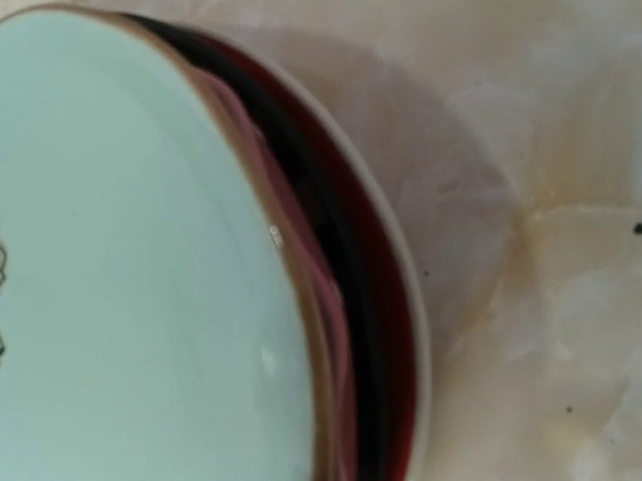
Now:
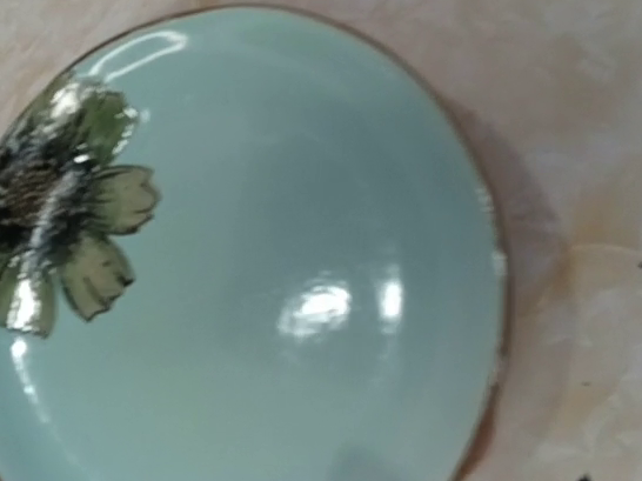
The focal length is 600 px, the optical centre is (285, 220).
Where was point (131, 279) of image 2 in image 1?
[2, 347]
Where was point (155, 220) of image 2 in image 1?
[9, 280]
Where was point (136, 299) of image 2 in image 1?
[14, 367]
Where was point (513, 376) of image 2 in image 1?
[468, 405]
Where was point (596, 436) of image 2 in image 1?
[592, 479]
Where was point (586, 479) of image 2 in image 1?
out of view
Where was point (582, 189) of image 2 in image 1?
[533, 131]
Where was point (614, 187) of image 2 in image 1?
[580, 119]
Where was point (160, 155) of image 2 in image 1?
[0, 206]
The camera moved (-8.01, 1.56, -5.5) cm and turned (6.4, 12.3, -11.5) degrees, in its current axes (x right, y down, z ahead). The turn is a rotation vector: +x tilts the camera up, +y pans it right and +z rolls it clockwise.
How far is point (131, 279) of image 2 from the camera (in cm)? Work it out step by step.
In image 1: (2, 347)
Lens distortion: too large to triangulate
Depth by eye: about 20.7 cm
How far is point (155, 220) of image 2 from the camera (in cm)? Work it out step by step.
In image 1: (9, 280)
Lens distortion: too large to triangulate
Depth by eye: about 20.8 cm
